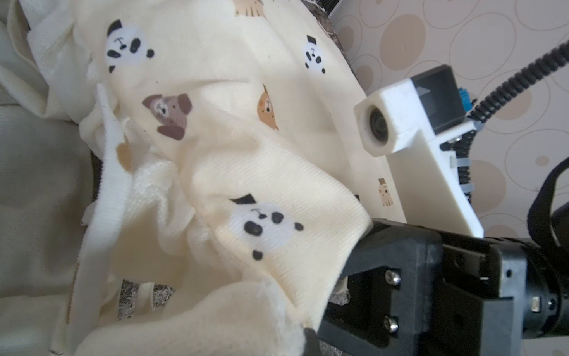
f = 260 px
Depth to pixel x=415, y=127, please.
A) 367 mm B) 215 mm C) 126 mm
C
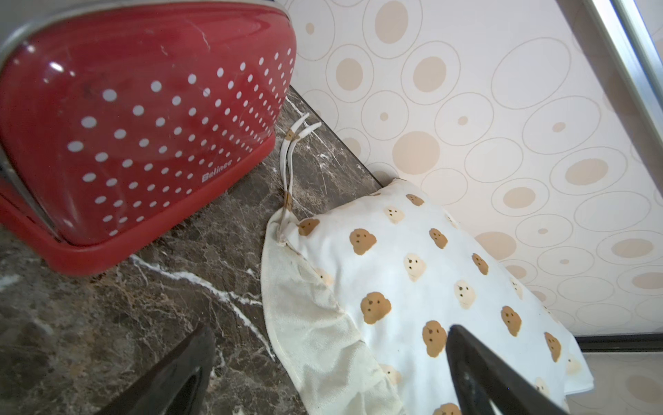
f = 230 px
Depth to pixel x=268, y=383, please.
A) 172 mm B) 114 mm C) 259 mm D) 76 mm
C
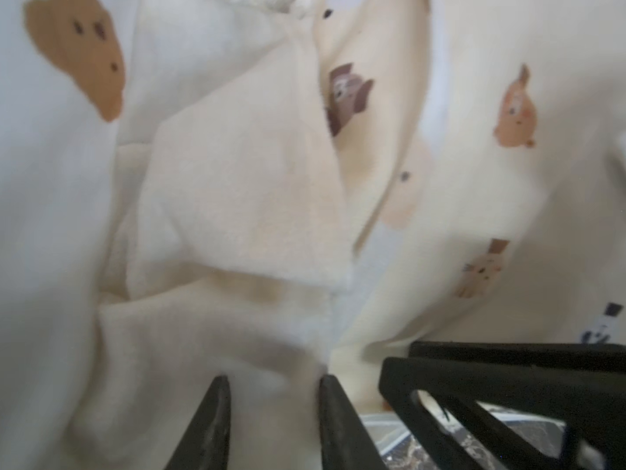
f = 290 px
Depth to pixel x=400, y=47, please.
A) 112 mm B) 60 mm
A
